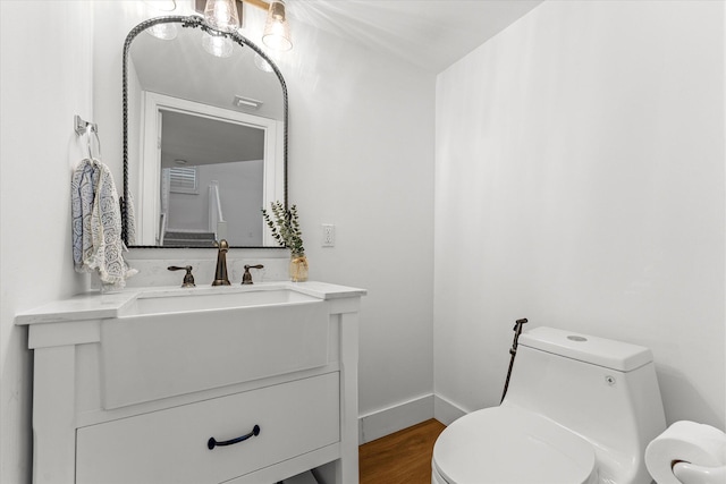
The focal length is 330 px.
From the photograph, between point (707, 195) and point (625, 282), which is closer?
point (707, 195)

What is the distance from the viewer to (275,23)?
1.47m

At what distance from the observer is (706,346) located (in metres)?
1.06

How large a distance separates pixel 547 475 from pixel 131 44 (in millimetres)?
1985

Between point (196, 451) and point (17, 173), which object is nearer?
point (17, 173)

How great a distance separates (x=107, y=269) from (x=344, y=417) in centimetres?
93

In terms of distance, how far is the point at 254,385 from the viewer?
101 cm

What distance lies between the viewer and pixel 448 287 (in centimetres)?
200

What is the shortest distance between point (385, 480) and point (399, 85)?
6.75 ft

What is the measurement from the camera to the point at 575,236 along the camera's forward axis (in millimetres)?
1396

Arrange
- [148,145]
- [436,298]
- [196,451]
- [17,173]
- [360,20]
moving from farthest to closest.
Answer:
[436,298] → [360,20] → [148,145] → [196,451] → [17,173]

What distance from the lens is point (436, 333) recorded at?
207 cm

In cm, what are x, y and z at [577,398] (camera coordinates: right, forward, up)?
(72, 112, -52)

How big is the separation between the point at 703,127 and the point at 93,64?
2.10 m

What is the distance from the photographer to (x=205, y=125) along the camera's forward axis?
1450 mm

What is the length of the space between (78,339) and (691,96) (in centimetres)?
192

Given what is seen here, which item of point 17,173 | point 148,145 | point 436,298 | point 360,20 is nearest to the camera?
point 17,173

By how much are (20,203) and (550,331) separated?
170cm

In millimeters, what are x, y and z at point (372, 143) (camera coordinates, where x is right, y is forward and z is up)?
(54, 1867, 552)

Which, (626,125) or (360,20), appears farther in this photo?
(360,20)

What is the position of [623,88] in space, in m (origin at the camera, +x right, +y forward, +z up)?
(0.98, 1.26, 0.58)

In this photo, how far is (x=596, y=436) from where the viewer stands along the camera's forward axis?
3.47 feet

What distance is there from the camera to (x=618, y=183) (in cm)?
127
